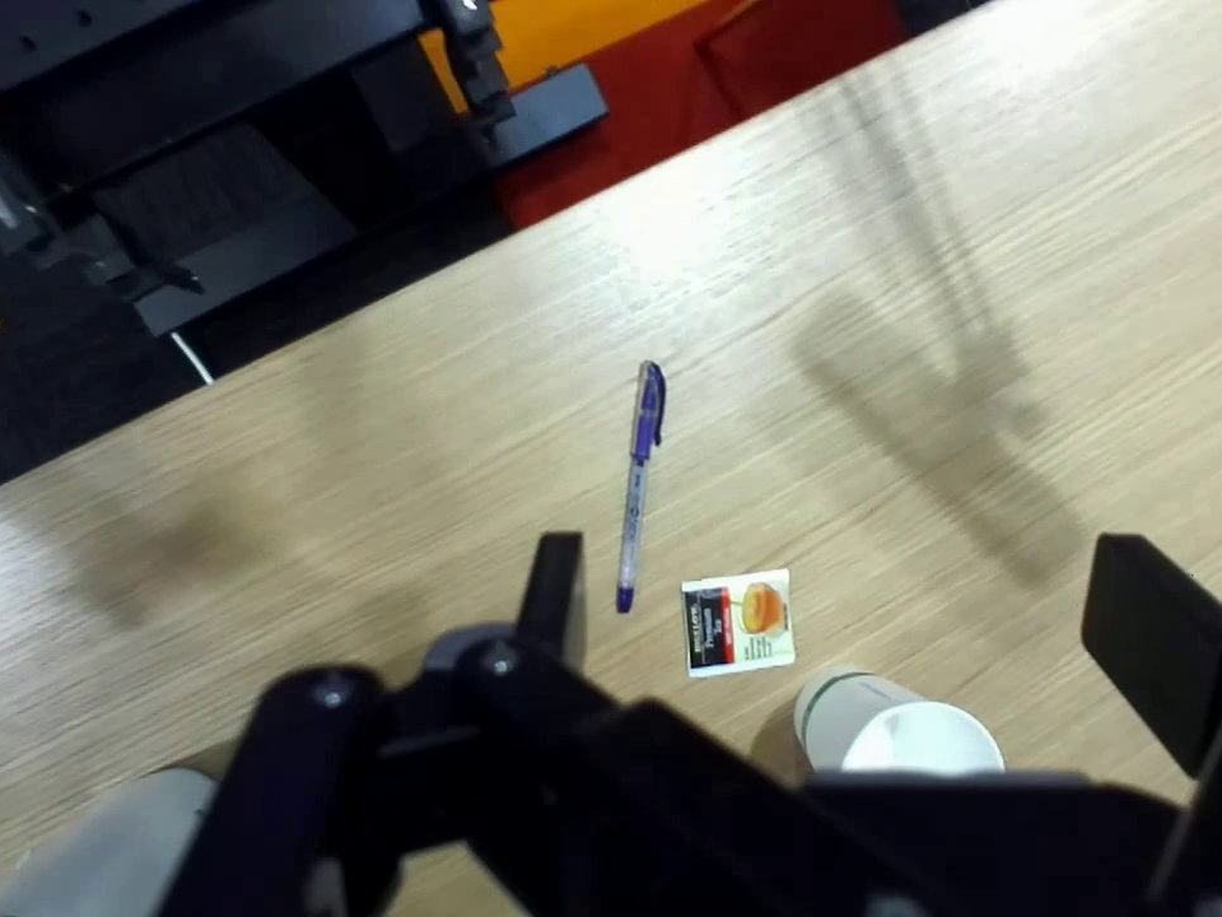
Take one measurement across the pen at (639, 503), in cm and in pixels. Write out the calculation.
Physical span ~ 14.1 cm
Edges: (628, 611), (654, 364)
Span in pixels = sqrt((654 - 628)**2 + (611 - 364)**2) = 248 px
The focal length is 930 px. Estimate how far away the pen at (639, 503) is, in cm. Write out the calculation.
Depth = focal length * physical span / span in pixels = 930 * 14.1 / 248 = 52.9 cm
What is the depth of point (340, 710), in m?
0.104
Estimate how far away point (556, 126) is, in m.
1.133
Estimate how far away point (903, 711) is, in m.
0.457
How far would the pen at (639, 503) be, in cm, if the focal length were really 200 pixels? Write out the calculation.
Depth = focal length * physical span / span in pixels = 200 * 14.1 / 248 = 11.4 cm
